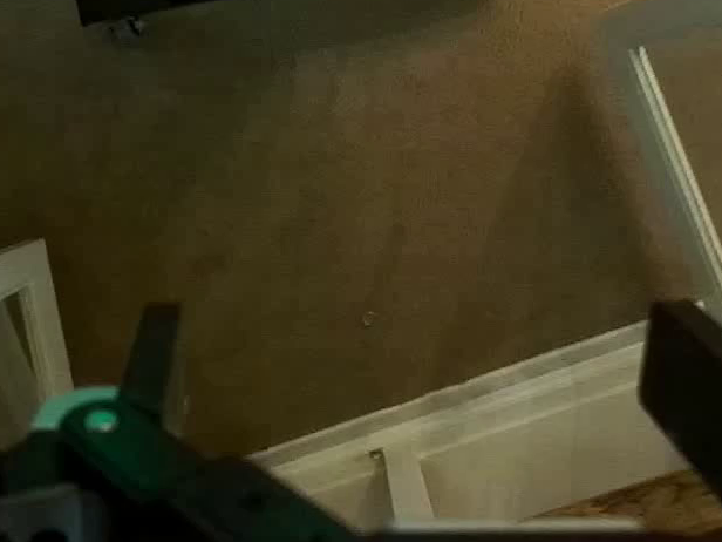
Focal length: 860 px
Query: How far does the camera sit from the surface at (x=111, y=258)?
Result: 1.33 metres
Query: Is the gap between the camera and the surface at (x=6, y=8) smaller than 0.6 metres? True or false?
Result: false
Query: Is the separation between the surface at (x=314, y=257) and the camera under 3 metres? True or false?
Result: true
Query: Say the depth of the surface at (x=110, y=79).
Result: 1.29 metres
